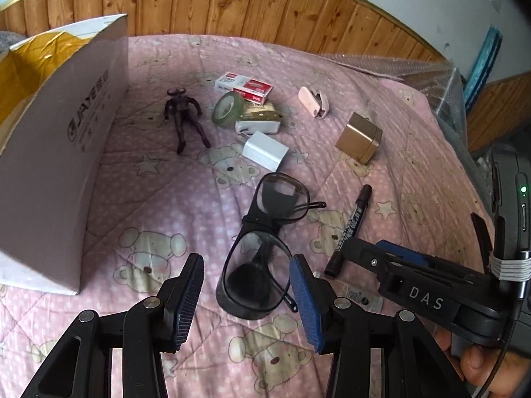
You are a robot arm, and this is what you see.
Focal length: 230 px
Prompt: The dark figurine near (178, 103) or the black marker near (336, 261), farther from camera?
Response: The dark figurine

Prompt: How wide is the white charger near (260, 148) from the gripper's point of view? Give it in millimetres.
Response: Around 42 millimetres

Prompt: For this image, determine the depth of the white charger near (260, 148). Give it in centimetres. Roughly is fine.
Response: Around 23 centimetres

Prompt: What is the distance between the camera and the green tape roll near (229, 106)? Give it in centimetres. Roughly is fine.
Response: Around 26 centimetres

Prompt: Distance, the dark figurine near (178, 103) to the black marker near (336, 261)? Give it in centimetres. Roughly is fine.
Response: Around 25 centimetres

